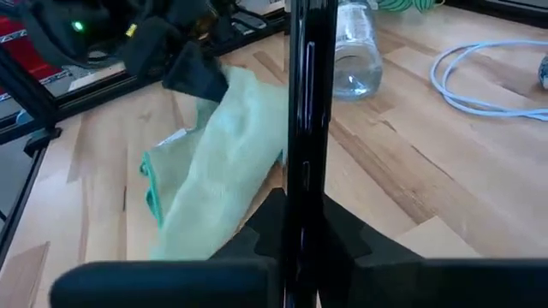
Prompt: From the camera's point of view, which is nearer: point (252,35) or point (367,142)?
Response: point (367,142)

Prompt: Does the camera see point (313,49) at a greater distance than point (509,122)?
Response: no

Prompt: Figure out whether point (159,133) or point (436,201) is nearer the camera.
Response: point (436,201)

Prompt: In this picture, how far from the camera is point (413,68), in cm?
Response: 38.6

Prompt: If you measured straight from point (509,122) to point (367,142) with a ruler, what would you get, in cm?
Response: 14.3

